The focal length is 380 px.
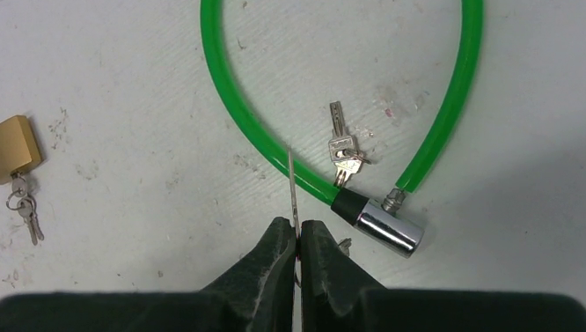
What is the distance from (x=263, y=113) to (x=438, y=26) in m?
0.13

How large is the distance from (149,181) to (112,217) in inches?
1.97

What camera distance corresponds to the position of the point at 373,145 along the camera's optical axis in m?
0.25

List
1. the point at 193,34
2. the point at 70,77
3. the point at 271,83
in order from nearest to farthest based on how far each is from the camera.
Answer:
the point at 271,83 → the point at 193,34 → the point at 70,77

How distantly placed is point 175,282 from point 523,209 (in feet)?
0.84

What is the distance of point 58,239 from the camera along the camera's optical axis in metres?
0.35

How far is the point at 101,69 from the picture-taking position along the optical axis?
326 mm

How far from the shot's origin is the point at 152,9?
12.07 inches

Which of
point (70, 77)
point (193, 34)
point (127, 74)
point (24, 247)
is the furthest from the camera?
point (24, 247)

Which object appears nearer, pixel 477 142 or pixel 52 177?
pixel 477 142

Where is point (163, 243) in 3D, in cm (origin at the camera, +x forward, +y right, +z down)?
(31.1, -10.5, 6.3)

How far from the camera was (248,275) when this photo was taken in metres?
0.09

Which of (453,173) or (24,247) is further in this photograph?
(24,247)

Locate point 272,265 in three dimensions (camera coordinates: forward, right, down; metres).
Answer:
(0.093, -0.005, 0.024)

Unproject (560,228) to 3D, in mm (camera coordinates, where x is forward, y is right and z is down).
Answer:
(215, 156, 36)

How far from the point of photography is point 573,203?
0.21 meters

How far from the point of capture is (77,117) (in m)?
0.34

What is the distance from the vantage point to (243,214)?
0.28 m

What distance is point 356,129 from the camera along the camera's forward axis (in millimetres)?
254

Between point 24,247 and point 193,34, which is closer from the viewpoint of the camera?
point 193,34

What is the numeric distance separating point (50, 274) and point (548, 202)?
1.335ft

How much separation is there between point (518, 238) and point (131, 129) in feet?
0.96

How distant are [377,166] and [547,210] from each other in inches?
4.07
